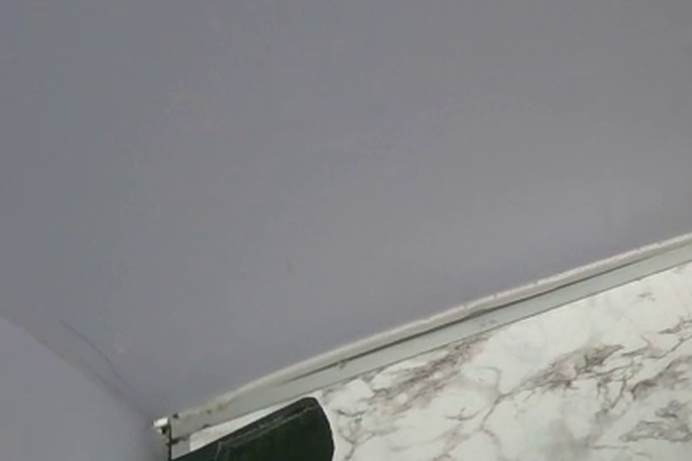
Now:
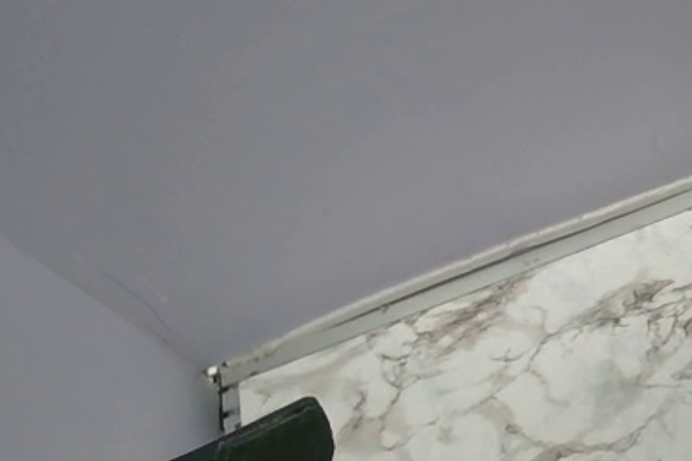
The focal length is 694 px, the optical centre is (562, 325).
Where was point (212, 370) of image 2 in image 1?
[162, 421]
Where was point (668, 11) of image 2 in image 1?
[622, 100]
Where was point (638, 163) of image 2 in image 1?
[591, 234]
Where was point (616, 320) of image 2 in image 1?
[568, 383]
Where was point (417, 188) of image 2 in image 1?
[381, 250]
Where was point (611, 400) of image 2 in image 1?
[561, 459]
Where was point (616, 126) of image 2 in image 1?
[573, 200]
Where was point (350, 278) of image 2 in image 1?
[309, 334]
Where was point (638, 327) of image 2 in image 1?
[588, 390]
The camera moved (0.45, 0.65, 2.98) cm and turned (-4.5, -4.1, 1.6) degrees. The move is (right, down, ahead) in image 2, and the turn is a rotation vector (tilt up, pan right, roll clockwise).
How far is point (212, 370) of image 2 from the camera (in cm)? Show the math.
Match in image 1: (162, 421)
Lens distortion: small
With the camera's turn undone = (162, 421) rotated by (4.5, 4.1, -1.6) degrees = (230, 373)
Disparity in x = 230 - 212 = 18 px
Pixels from centre = 230 - 562 = -332 px
Depth = (focal length * move right - pixels from centre * move ahead) / disparity = (694 * 0.45 - (-332) * 2.98) / 18 = (312.3 - (-989.36)) / 18 = 1301.66 / 18 = 72.3 cm
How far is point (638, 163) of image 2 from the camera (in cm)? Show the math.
Match in image 1: (591, 234)
Lens distortion: small
With the camera's turn undone = (591, 234) rotated by (4.5, 4.1, -1.6) degrees = (638, 176)
Disparity in y = 176 - 163 = 13 px
Pixels from centre = 176 - 325 = -149 px
Depth = (focal length * move down - pixels from centre * move ahead) / disparity = (694 * 0.65 - (-149) * 2.98) / 13 = (451.1 - (-444.02)) / 13 = 895.12 / 13 = 68.9 cm
